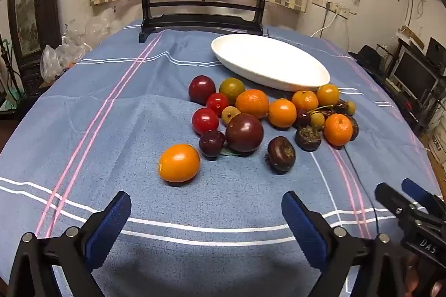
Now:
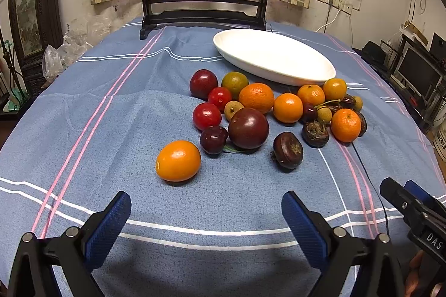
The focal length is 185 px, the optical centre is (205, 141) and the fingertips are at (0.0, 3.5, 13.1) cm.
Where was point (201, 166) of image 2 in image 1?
[200, 167]
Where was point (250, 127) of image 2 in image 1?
[246, 131]
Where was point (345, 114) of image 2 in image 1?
[337, 119]
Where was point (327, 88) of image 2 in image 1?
[320, 94]
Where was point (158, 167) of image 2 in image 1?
[161, 168]
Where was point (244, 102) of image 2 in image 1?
[240, 108]
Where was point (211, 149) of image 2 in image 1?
[210, 152]
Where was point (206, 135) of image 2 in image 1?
[204, 139]
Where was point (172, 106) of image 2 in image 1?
[171, 111]
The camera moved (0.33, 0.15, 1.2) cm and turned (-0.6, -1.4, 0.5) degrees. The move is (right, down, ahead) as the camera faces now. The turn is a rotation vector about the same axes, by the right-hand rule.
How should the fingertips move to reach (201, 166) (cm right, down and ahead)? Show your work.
Match in image 1: (200, 167)
Lens distortion: small
Corrected for the turn = (200, 167) rotated by (0.6, 1.4, -0.5) degrees = (205, 165)
Disparity in x = 205 - 201 = 4 px, too small to triangulate
Depth ≈ 17.1 cm
Right of the camera = (x - centre x) · depth / focal length = (201 - 205) · 17.1 / 185 = -0.4 cm
Down from the camera = (y - centre y) · depth / focal length = (166 - 141) · 17.1 / 185 = 2.3 cm
From the fingertips = (right, down, depth) - fingertips = (-0.4, 2.3, 17.1) - (0.0, 3.5, 13.1) = (-0.4, -1.2, 4.0) cm
Would the fingertips close on that exact spot? no
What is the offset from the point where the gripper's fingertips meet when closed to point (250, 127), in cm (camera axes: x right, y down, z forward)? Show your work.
Match in image 1: (246, 131)
Lens distortion: small
Corrected for the turn = (246, 131) rotated by (0.6, 1.4, -0.5) degrees = (251, 129)
Disparity in y = 129 - 127 = 2 px, too small to triangulate
Depth ≈ 16.4 cm
Right of the camera = (x - centre x) · depth / focal length = (250 - 205) · 16.4 / 185 = 4.0 cm
Down from the camera = (y - centre y) · depth / focal length = (127 - 141) · 16.4 / 185 = -1.2 cm
From the fingertips = (right, down, depth) - fingertips = (4.0, -1.2, 16.4) - (0.0, 3.5, 13.1) = (4.0, -4.7, 3.3) cm
Would the fingertips close on that exact spot? no
